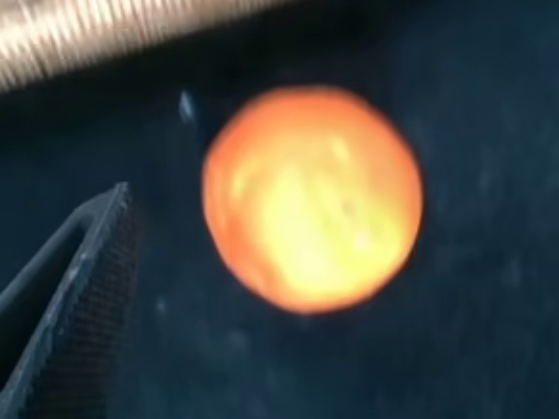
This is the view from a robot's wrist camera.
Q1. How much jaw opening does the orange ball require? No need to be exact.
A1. 7 cm.

